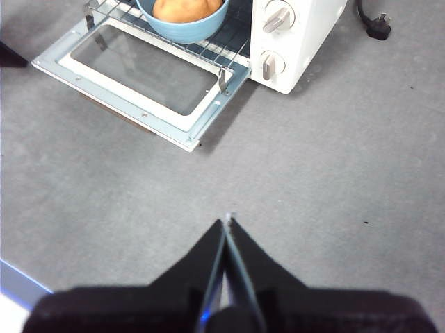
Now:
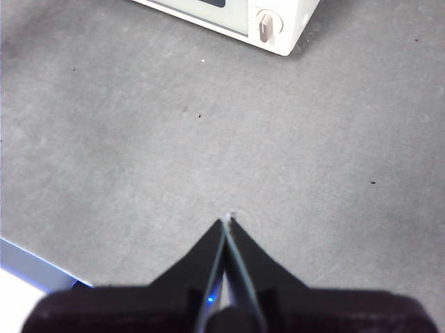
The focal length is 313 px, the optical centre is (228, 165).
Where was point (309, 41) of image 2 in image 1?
[309, 81]
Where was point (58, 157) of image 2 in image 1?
[57, 175]
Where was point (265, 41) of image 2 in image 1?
[267, 79]
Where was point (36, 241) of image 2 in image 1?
[27, 259]
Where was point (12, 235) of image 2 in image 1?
[3, 252]
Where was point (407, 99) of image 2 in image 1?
[401, 143]
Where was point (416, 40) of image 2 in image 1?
[411, 88]
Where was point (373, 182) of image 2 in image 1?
[366, 222]
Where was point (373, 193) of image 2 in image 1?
[366, 232]
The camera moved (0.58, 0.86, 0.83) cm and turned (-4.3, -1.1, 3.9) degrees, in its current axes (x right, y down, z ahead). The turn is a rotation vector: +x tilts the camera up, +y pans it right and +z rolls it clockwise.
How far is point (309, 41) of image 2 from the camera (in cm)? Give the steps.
Same point in image 1: (309, 81)
Lens distortion: small
With the camera's turn undone = (309, 81) rotated by (4.3, 1.1, -3.9) degrees = (311, 49)
Disparity in y = 49 - 41 = 8 px, too small to triangulate
Depth by eye ≈ 48.3 cm
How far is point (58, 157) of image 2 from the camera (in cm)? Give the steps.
Same point in image 1: (57, 175)
Lens distortion: small
With the camera's turn undone = (57, 175) rotated by (4.3, 1.1, -3.9) degrees = (65, 163)
Disparity in x = 65 - 58 = 7 px, too small to triangulate
Depth by eye ≈ 43.5 cm
